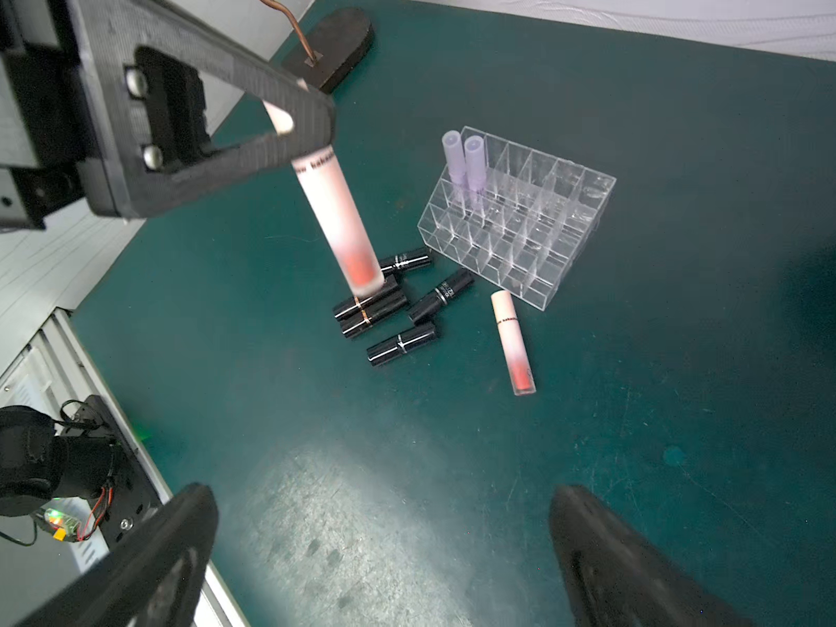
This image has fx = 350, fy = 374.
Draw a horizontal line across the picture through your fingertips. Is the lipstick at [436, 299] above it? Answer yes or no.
yes

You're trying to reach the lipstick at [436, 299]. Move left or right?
right

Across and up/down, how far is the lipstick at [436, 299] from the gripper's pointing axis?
right by 6.1 cm; down by 7.1 cm

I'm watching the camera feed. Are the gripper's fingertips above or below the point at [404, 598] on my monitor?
above

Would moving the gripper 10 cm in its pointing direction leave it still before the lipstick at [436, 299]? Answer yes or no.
yes

